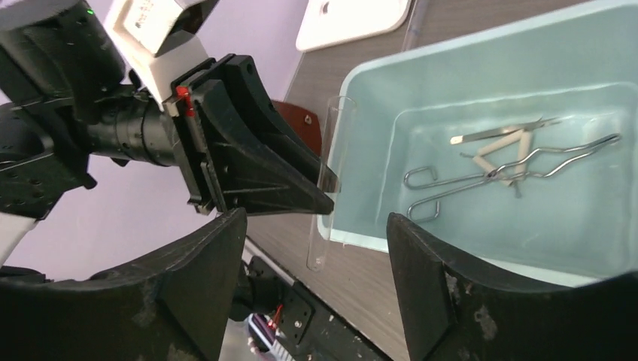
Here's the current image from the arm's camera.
What's the distance from my viewpoint to point <371, 204>? [inches]
Answer: ~17.1 in
What's the distance from my viewpoint to point <328, 329>? [inches]
Answer: ~19.6 in
Work out how far point <366, 212> is from point <371, 204>. [inches]
Answer: ~0.6 in
Distance from camera to point <251, 121>: does it exceed 4.8 in? True or false?
Answer: True
